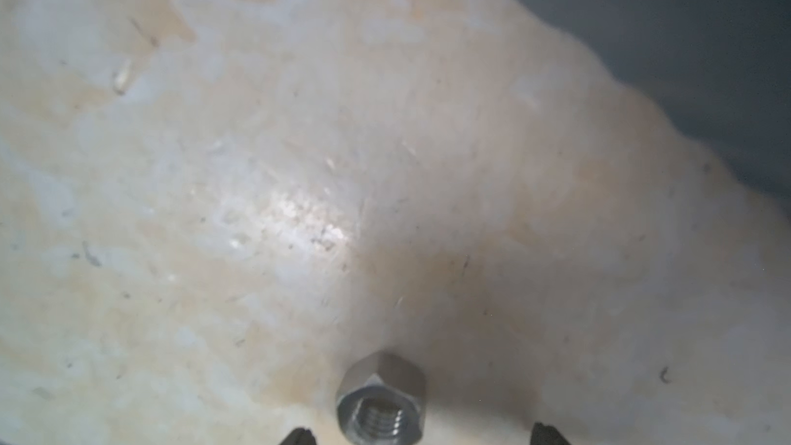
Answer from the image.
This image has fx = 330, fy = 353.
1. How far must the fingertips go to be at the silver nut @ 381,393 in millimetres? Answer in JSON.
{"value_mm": 18}
